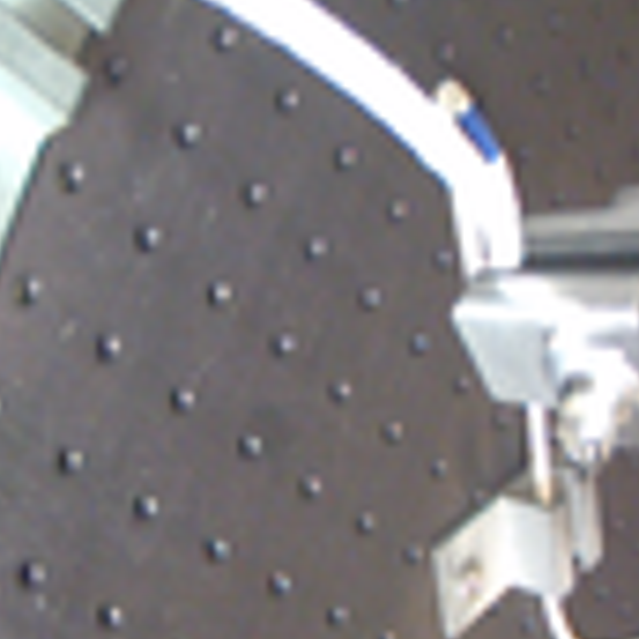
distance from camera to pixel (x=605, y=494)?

33.8 cm.

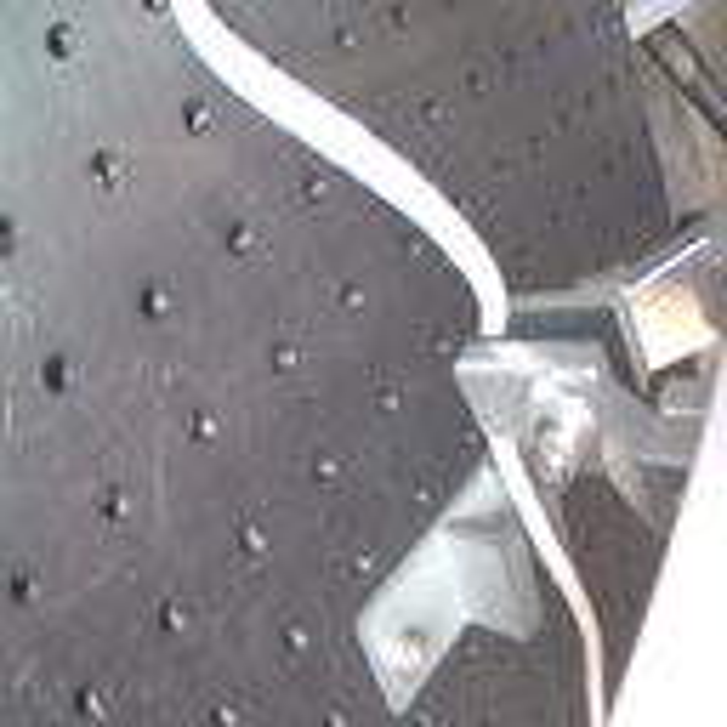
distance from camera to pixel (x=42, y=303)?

11.2 cm.

